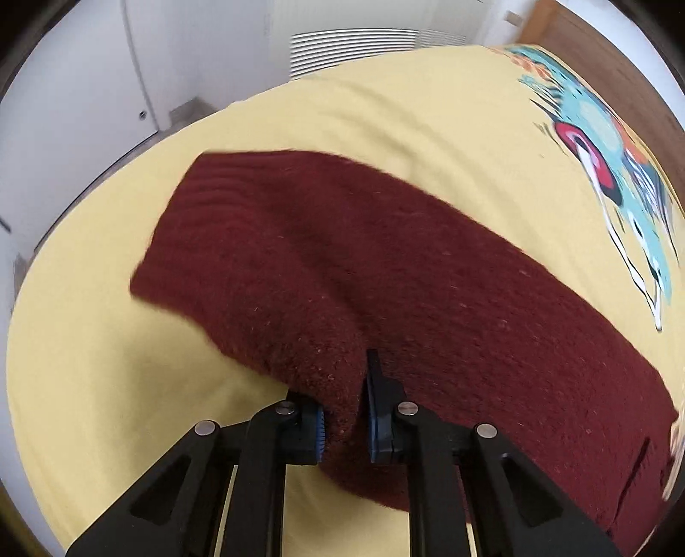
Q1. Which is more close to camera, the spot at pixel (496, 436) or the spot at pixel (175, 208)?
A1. spot at pixel (496, 436)

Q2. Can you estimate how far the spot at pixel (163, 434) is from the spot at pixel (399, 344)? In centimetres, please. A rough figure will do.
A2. 13

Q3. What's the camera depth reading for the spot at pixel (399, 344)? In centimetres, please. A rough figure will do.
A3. 12

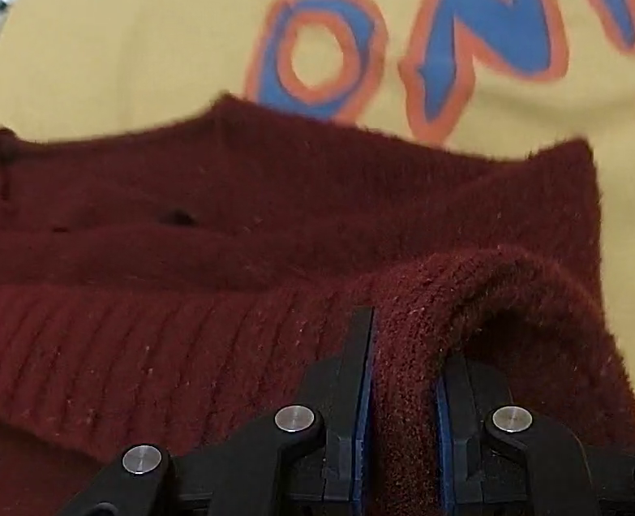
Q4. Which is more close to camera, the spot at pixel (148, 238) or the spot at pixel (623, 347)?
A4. spot at pixel (623, 347)

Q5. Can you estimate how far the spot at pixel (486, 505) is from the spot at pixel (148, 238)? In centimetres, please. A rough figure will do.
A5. 18

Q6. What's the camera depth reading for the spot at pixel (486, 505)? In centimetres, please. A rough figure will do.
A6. 7

